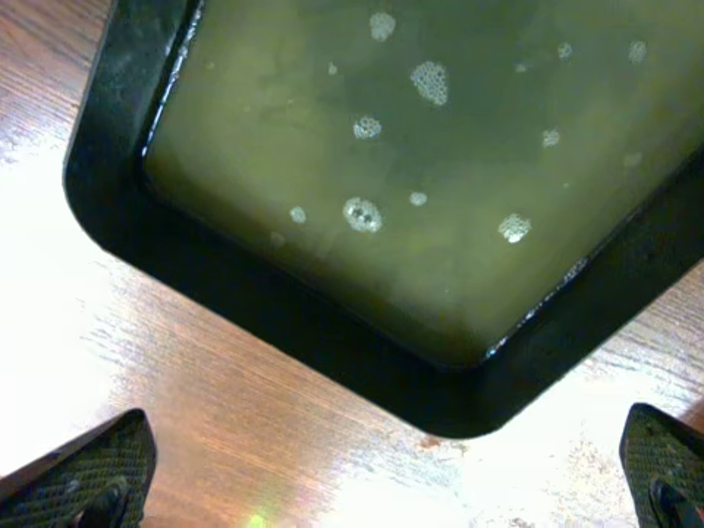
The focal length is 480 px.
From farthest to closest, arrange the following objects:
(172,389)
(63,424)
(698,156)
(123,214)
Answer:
(63,424) > (172,389) > (123,214) > (698,156)

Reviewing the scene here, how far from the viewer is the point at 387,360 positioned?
214 mm

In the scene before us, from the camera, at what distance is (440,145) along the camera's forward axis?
0.177m

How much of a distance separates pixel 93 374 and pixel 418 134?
0.229 metres

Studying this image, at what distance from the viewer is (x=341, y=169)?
18.9cm

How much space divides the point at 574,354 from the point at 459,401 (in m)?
0.060

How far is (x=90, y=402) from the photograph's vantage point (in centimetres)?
29.3

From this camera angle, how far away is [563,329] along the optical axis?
0.180 m

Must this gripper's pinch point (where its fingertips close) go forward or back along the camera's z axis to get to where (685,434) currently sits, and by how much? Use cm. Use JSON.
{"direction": "back", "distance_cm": 2.1}

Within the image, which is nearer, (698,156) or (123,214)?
(698,156)

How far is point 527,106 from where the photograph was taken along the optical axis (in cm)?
16.4

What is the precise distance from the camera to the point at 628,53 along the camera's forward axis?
0.150 meters

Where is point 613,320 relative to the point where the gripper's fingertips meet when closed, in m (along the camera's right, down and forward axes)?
(0.083, -0.014, 0.062)

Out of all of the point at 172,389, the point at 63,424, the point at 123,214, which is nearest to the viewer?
the point at 123,214

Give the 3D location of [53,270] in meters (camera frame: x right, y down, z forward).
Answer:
(-0.147, 0.003, 0.247)

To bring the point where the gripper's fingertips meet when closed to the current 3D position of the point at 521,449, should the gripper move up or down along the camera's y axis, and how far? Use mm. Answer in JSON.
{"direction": "down", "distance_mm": 67}

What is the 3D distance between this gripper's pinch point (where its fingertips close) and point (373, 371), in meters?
0.110

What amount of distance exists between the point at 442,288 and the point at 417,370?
4.2 cm

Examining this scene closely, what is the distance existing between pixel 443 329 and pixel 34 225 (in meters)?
0.198

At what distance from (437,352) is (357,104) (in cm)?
11.8

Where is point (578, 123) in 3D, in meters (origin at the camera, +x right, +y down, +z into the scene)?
(0.081, -0.050, 0.164)

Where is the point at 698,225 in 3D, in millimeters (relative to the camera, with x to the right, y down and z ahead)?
(112, -13, 144)

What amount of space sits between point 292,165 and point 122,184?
2.61 inches

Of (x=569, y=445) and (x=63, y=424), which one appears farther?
(x=63, y=424)

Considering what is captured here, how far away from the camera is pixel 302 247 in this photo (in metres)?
0.210

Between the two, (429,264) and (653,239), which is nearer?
(653,239)

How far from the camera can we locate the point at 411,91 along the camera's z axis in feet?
0.557
